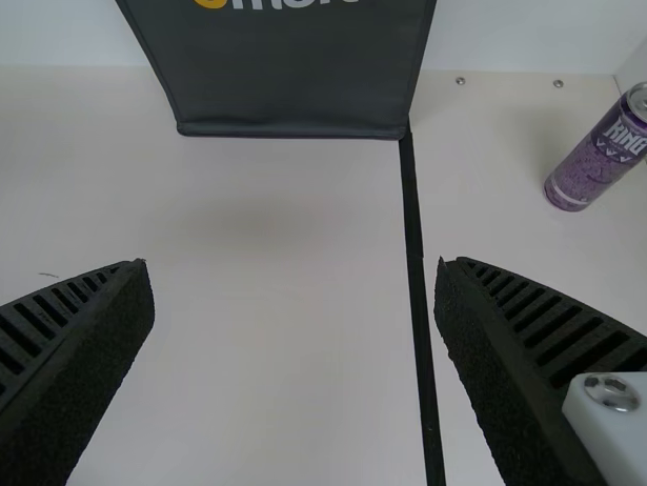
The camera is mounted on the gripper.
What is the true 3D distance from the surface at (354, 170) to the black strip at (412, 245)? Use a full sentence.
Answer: Between the surface at (354, 170) and the black strip at (412, 245), the distance is 122 mm.
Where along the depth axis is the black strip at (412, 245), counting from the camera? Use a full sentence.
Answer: The range from the camera to the black strip at (412, 245) is 479 mm.
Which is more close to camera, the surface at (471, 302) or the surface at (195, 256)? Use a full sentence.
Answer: Out of the surface at (471, 302) and the surface at (195, 256), closest to the camera is the surface at (471, 302).
